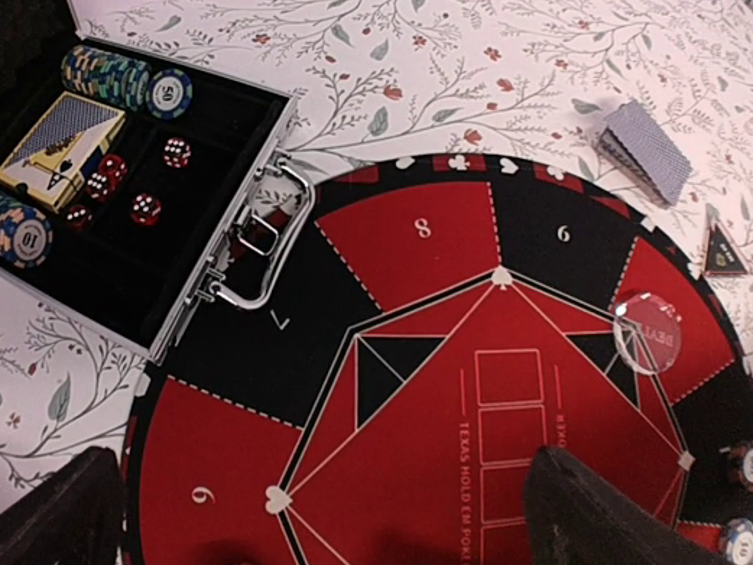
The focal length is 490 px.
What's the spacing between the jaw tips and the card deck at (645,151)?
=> 15.3 in
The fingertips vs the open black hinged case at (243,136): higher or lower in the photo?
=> lower
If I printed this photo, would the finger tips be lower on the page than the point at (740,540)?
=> no
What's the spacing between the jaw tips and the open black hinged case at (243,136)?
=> 11.1 in
